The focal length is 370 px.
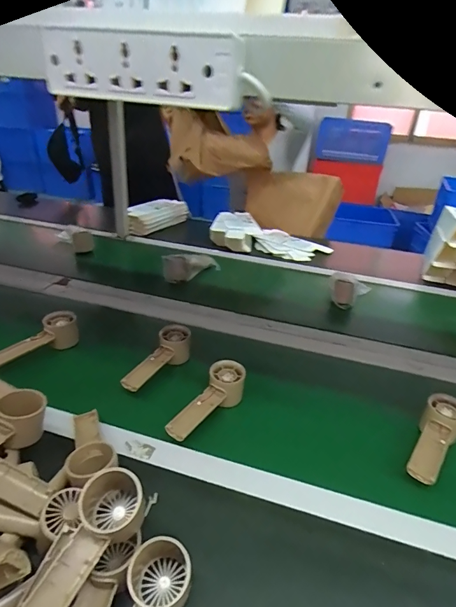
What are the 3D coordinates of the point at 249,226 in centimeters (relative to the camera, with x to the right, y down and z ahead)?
(7.6, -26.7, 128.6)

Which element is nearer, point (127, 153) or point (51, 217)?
point (127, 153)

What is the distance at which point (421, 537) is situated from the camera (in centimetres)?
44.5

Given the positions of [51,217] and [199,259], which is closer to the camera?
[199,259]

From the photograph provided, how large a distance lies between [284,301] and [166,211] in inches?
23.28

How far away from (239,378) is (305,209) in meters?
1.163

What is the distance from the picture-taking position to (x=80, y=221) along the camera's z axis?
1.966 meters

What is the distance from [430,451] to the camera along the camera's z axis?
1.695 ft

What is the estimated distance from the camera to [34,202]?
4.978 ft

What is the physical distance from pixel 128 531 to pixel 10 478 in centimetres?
14.0

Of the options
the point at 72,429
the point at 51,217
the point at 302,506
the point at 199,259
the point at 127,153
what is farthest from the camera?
the point at 51,217

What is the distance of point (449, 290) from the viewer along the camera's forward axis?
1.106 m

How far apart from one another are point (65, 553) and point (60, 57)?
0.442 metres

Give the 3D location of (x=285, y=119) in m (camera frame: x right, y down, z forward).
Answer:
(0.236, -0.762, 1.535)

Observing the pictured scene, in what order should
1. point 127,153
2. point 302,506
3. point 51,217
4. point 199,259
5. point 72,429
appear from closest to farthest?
1. point 302,506
2. point 72,429
3. point 199,259
4. point 127,153
5. point 51,217

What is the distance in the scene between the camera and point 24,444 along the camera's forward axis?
18.39 inches

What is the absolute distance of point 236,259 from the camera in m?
1.154

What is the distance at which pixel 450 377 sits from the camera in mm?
688

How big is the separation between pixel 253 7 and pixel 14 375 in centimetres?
63.4

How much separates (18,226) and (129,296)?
0.781 meters

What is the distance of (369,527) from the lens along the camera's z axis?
45.4 centimetres

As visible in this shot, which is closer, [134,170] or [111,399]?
[111,399]

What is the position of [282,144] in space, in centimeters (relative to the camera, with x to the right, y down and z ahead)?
(23.2, -67.9, 157.6)
